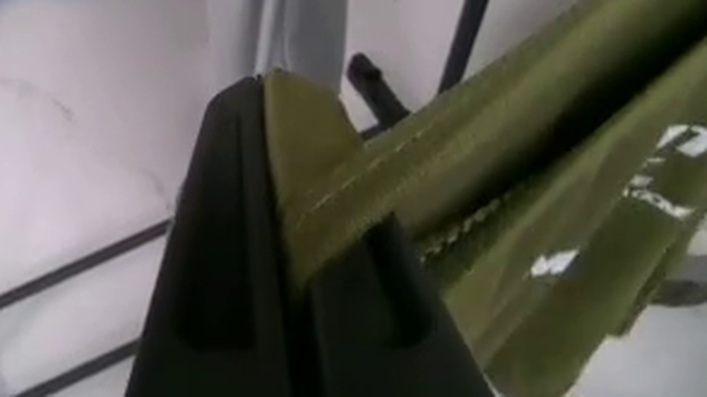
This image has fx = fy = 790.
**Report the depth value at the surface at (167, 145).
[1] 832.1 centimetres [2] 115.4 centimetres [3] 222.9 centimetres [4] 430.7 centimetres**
[2]

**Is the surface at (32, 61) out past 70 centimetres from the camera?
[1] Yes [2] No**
[1]

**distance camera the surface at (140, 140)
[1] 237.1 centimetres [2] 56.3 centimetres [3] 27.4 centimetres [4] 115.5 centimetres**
[4]

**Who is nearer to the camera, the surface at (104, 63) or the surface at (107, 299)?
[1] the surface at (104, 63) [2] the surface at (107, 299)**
[2]

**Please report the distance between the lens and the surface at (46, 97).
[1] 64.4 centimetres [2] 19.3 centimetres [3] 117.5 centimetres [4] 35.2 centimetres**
[3]

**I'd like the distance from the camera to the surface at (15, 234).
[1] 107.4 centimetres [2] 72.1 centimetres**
[1]

